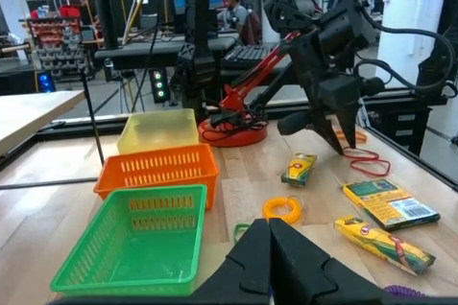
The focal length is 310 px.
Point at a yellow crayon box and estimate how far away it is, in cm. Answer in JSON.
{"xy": [373, 239], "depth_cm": 31.5}
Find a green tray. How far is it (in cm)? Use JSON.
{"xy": [134, 255], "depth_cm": 34.5}
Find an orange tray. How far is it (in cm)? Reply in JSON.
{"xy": [177, 166], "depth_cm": 47.8}
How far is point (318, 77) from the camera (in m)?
0.502
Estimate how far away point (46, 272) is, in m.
0.330
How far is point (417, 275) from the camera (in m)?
0.297
